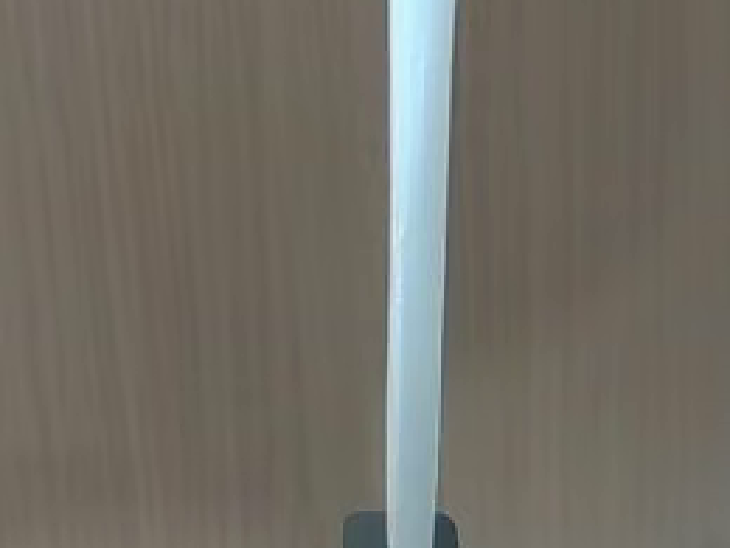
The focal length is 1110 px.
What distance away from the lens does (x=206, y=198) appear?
12.79 inches

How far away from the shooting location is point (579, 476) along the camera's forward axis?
1.488 feet

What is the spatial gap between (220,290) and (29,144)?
73 millimetres

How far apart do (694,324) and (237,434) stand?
236 millimetres

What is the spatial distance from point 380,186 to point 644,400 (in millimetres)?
179

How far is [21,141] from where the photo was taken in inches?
11.36

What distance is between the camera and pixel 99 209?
305 mm

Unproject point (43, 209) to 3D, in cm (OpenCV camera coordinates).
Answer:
(-8.5, -1.7, 29.5)

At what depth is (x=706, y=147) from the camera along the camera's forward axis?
18.64 inches

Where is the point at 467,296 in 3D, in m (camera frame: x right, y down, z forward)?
(0.036, 0.008, 0.397)

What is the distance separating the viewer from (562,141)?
0.42 metres

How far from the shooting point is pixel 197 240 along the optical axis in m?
0.33

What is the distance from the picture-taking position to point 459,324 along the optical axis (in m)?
0.40

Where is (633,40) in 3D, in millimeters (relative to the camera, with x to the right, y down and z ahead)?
(104, -90, 433)

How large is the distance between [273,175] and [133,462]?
0.312 feet

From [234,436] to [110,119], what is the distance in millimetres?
105

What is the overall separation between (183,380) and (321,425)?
5.6 centimetres

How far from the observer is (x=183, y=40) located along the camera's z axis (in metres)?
0.31

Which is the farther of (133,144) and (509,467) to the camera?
(509,467)

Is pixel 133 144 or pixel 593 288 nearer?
pixel 133 144
